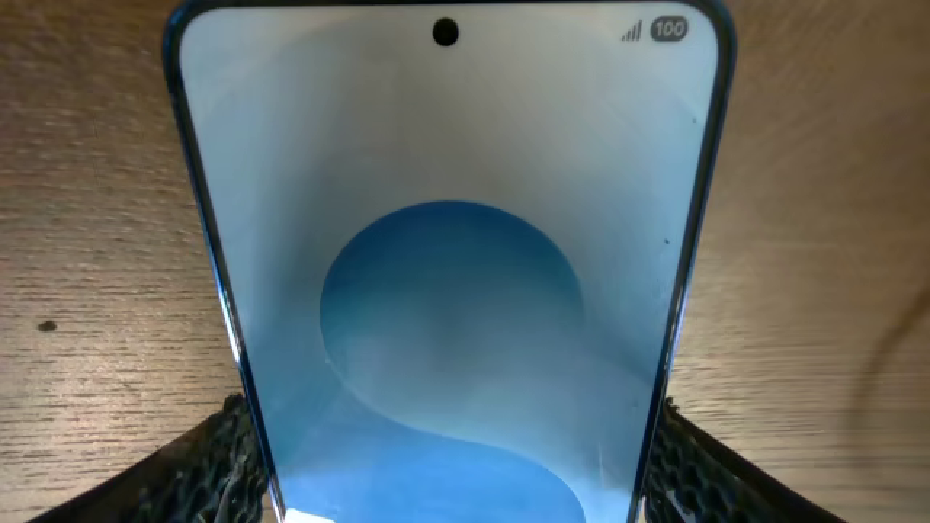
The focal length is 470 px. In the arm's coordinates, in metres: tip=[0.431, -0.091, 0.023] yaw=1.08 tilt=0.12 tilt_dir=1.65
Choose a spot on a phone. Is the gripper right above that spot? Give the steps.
Phone: at (451, 153)
Where the gripper would land: (461, 429)
Gap right in the image ≈ -0.003 m
Gap up in the image ≈ 0.056 m
Image right, in the arm's axes = (cos(yaw), sin(yaw)) = (cos(1.08), sin(1.08)) = (0.471, 0.882)
Image up, in the arm's axes = (-sin(yaw), cos(yaw)) = (-0.882, 0.471)
Move = gap right · image right + gap up · image up = -0.003 · (0.471, 0.882) + 0.056 · (-0.882, 0.471) = (-0.051, 0.024) m
Goal = tip + move = (0.431, -0.091) + (-0.051, 0.024) = (0.380, -0.067) m
Distance to move = √((-0.051)² + 0.024²) = 0.056 m
Lined up (within 0.02 m)? 0.056 ≥ 0.02, so no
